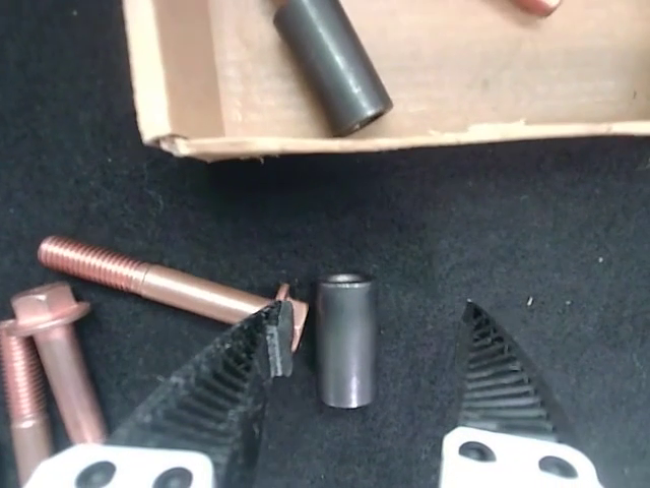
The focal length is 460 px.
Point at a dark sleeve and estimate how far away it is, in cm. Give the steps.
Position in the image: (345, 352)
Opposite edges: (315, 341), (375, 341)
Apparent size = 375 - 315 = 60 px
Actual size ≈ 1.7 cm
Depth = focal length × actual size / apparent size = 460 × 1.7 / 60 = 13.0 cm
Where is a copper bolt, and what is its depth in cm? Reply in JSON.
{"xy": [168, 290], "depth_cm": 12.7}
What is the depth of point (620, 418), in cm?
14.2
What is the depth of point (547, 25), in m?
0.121
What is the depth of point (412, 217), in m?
0.129
